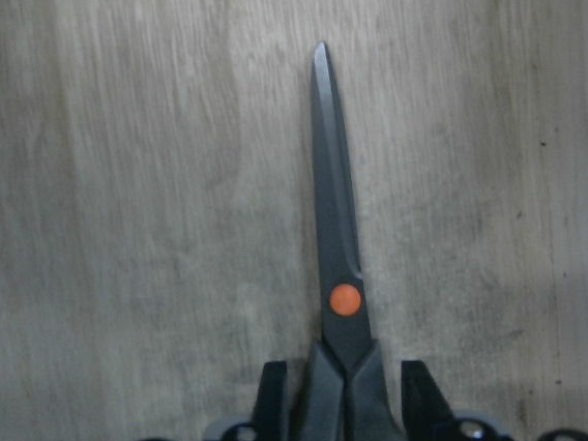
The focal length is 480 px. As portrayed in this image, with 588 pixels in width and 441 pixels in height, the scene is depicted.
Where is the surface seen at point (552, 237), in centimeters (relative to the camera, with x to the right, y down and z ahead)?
(8.9, 0.6, 16.3)

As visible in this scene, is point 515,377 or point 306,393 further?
point 515,377

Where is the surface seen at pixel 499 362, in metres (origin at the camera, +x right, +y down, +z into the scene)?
(0.072, 0.050, 0.168)

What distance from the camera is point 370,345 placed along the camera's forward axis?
15.6 centimetres

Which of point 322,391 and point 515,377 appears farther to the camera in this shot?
point 515,377

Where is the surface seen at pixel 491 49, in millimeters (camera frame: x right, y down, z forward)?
(65, -56, 155)

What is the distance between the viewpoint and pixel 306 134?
6.05 inches

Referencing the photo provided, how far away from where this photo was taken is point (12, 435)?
6.15 inches

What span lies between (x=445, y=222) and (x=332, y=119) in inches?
2.03

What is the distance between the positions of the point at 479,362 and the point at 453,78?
0.098 meters

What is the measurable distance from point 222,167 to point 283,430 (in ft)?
0.263

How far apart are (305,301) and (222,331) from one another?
2.9cm

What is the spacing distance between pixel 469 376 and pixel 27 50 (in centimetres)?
17.7

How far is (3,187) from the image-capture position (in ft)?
0.483

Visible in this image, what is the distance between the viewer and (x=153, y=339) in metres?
0.156

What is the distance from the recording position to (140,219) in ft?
0.497

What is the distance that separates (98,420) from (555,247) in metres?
0.163

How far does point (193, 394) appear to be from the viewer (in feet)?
0.523

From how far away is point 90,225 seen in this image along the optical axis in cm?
15.0

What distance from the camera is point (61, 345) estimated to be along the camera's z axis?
154mm
